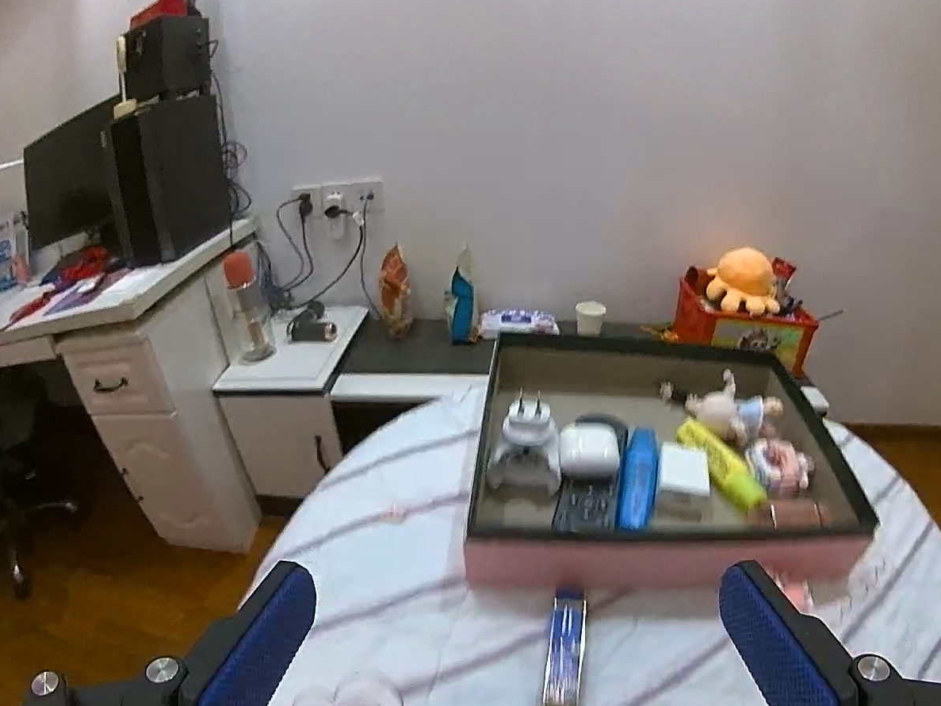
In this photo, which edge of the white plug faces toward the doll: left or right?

Right.

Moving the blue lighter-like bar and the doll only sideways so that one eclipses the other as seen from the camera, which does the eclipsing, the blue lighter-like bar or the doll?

The blue lighter-like bar.

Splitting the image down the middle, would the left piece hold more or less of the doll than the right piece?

Less.

